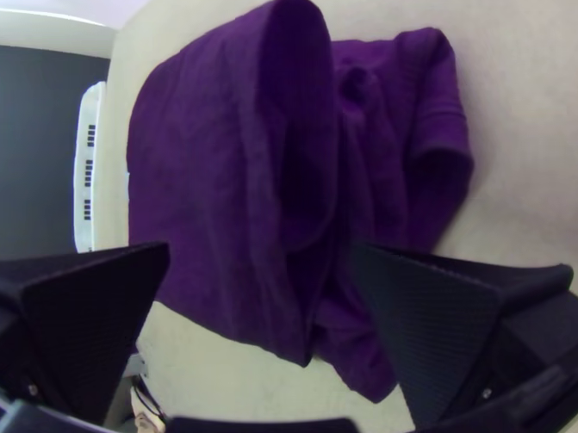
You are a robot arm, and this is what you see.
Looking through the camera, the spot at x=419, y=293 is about 69 millimetres away.
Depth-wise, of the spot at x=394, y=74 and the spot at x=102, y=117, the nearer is the spot at x=394, y=74.
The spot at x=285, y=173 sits 120 millimetres from the camera.
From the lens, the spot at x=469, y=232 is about 130 millimetres away.
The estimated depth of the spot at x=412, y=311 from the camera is 73 millimetres.
